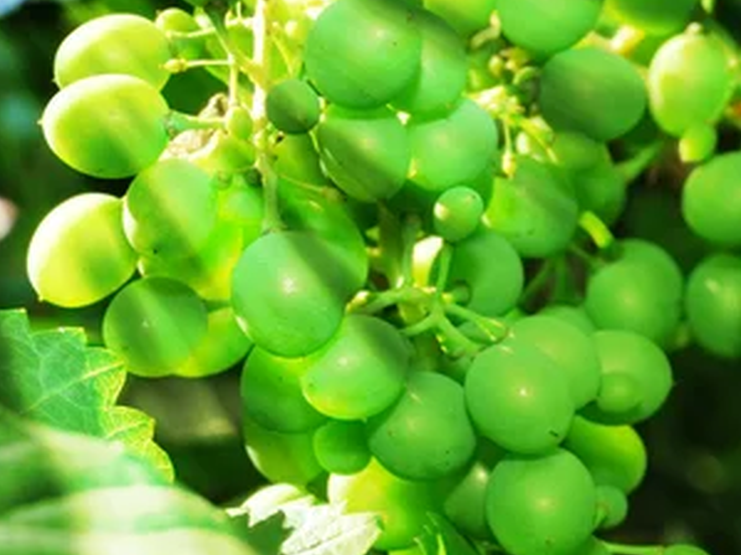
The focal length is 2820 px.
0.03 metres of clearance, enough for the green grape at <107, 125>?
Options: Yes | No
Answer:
Yes
